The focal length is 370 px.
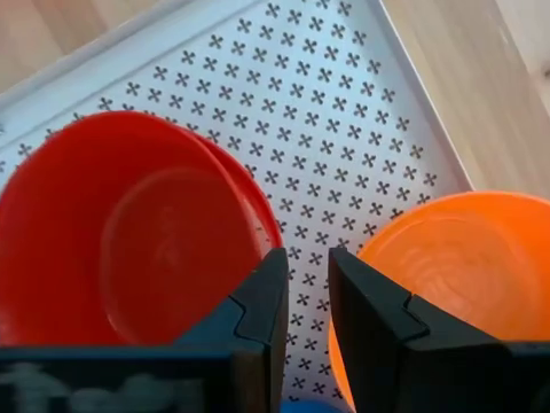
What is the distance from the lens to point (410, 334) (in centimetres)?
6.1

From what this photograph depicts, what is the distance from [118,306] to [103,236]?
0.037 meters

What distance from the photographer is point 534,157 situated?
19.2 centimetres

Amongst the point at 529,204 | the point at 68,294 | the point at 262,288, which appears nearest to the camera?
the point at 262,288

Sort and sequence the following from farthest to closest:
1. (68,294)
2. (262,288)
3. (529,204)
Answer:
(68,294) > (529,204) > (262,288)

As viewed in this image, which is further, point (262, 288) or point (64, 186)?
point (64, 186)

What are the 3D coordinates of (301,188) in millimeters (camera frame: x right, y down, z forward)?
(14, -9, 192)

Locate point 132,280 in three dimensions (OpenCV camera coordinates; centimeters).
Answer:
(-7.1, 3.7, 18.8)

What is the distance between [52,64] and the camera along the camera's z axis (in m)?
0.181

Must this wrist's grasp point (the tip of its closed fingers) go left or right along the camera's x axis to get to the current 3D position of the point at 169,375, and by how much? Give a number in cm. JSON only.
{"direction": "left", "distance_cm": 2.2}

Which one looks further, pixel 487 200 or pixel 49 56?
pixel 49 56

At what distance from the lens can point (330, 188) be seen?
0.630 feet

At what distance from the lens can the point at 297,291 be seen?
0.649 feet

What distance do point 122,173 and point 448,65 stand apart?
169mm

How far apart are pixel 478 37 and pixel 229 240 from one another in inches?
6.34

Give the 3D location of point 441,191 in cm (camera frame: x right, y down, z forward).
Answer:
(8.7, -0.8, 19.2)

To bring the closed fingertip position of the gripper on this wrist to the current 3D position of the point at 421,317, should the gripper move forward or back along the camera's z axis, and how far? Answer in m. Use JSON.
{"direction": "back", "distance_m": 0.043}

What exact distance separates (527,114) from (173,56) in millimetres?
184

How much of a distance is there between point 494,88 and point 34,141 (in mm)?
237

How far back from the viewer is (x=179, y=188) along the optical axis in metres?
0.178

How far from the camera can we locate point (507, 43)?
7.32 inches

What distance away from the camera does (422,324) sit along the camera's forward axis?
64mm

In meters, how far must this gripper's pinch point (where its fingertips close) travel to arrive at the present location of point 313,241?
0.086

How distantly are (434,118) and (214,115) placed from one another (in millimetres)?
110

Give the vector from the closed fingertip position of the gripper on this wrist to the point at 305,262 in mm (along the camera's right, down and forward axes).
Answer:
(3, 11, 87)

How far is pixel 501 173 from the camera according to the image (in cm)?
19.4

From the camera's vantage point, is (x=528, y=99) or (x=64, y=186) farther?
(x=528, y=99)
